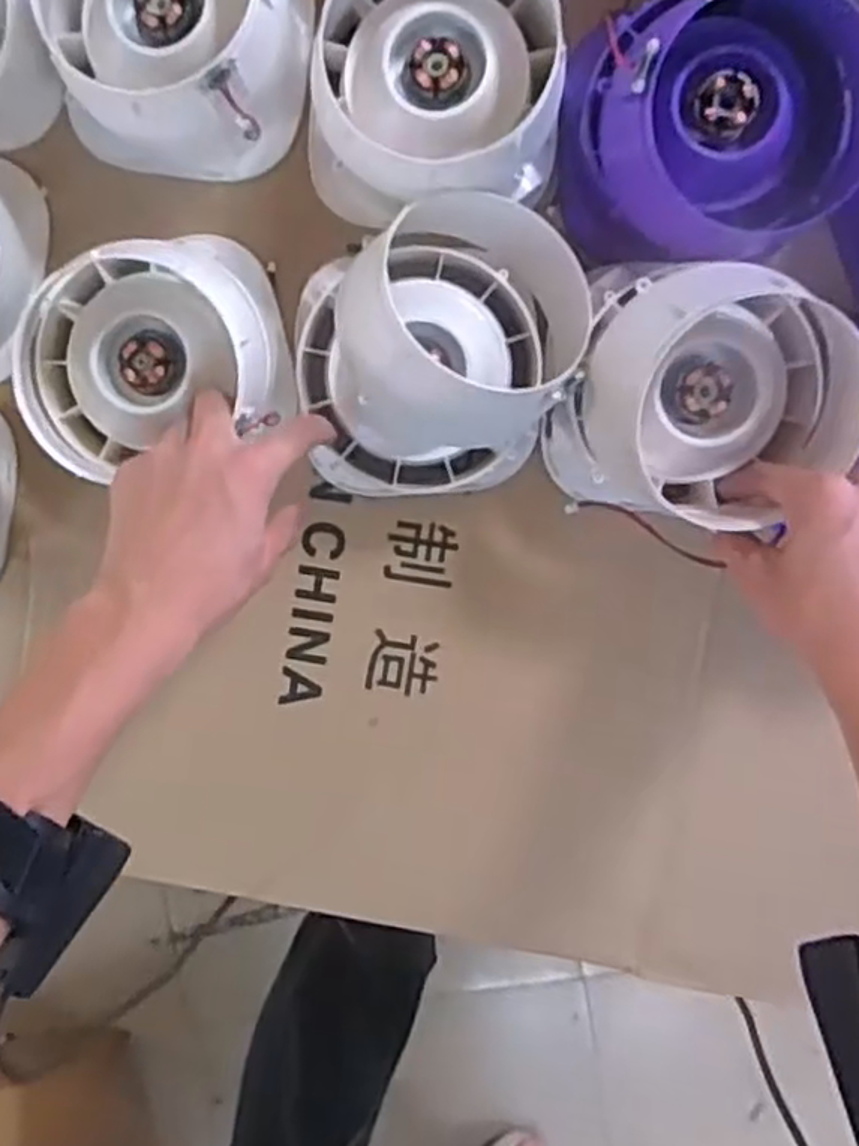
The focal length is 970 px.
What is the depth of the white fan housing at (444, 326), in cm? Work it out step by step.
Opposite edges: (444, 193), (444, 493)
Real size ≈ 15.7 cm
Size in pixels = 493 - 193 = 300 px
Distance from the camera = focal length * real size / size in pixels = 970 * 15.7 / 300 = 50.8 cm
